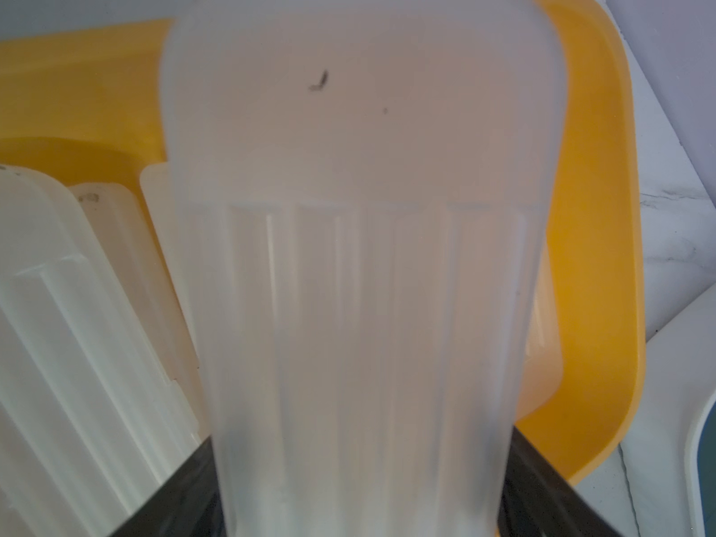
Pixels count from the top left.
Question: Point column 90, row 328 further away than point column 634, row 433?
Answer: No

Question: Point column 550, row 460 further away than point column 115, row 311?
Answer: Yes

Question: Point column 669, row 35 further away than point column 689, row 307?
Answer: No

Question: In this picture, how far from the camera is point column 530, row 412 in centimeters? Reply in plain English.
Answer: 21.8 cm.

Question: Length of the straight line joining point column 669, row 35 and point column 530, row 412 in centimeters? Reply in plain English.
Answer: roughly 30.8 cm

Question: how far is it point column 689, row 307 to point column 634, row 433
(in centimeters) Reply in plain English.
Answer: Approximately 13.6 cm.

